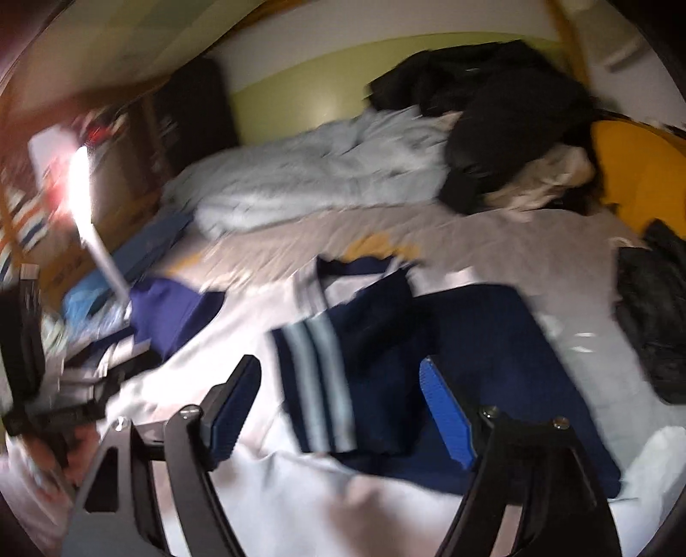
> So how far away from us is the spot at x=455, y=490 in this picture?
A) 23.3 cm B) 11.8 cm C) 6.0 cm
B)
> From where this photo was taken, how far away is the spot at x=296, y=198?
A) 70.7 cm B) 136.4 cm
A)
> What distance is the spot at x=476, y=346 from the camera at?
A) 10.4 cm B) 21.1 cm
B)
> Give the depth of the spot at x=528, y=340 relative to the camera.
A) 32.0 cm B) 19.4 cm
B)
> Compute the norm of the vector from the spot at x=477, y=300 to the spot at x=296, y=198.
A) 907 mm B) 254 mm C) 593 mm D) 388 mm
C)
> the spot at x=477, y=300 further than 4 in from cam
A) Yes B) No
A)
